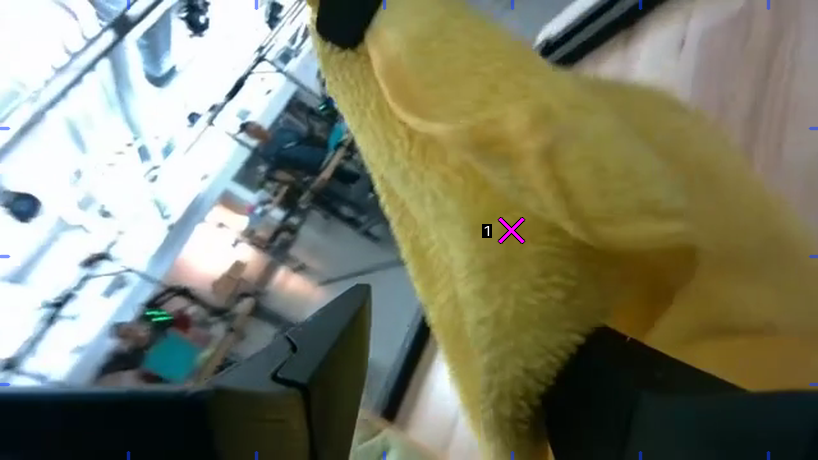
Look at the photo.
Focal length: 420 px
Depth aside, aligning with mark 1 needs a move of 0.01 m right and 0.03 m up.
